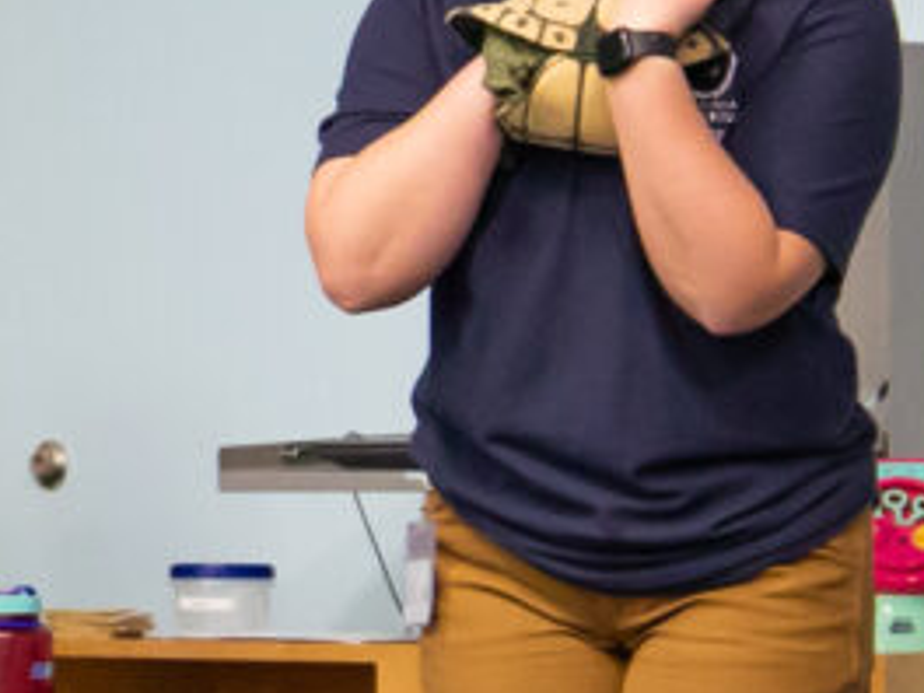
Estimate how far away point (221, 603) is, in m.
4.215
